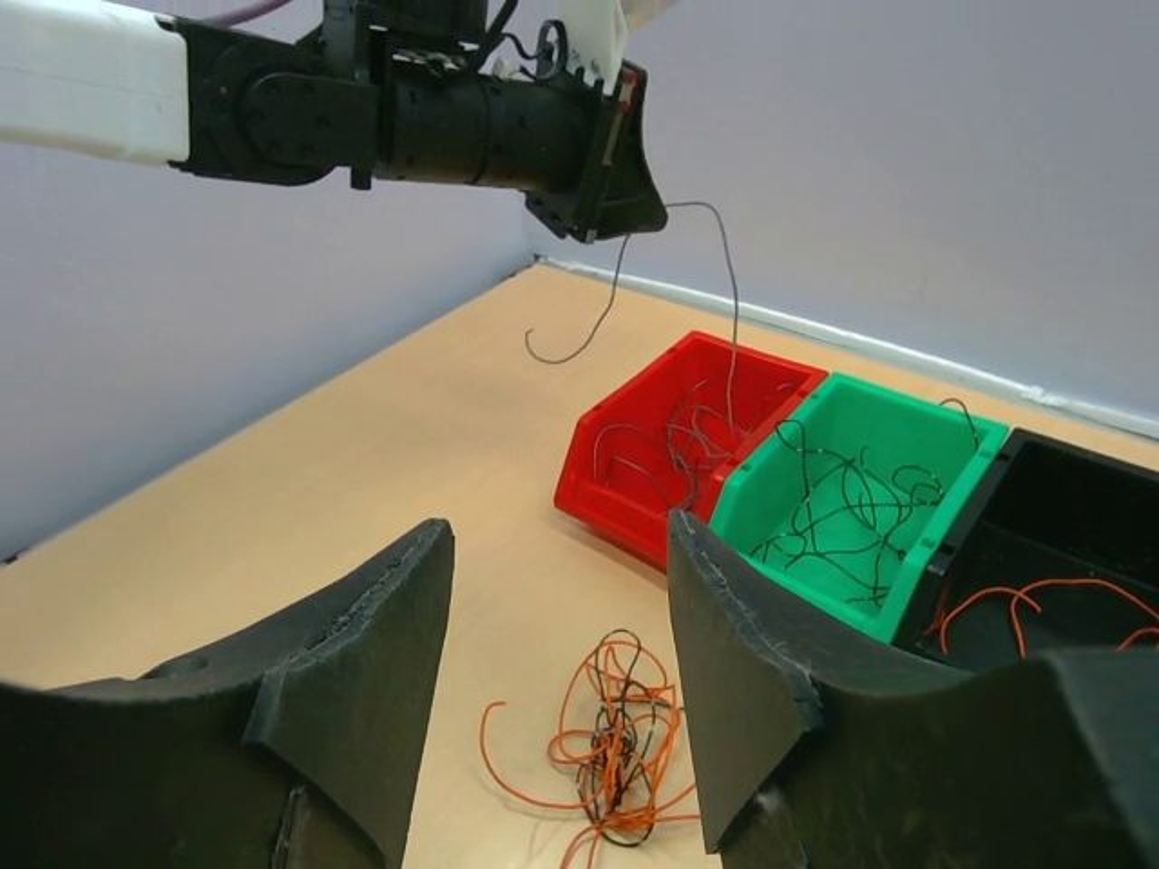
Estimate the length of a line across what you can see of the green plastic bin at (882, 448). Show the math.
Real size ≈ 11.8 cm
Opposite edges: (770, 437), (944, 535)
Apparent size = sqrt((944 - 770)^2 + (535 - 437)^2) = 200 px
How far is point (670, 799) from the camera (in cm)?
36.6
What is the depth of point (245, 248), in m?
0.690
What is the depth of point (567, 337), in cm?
75.8
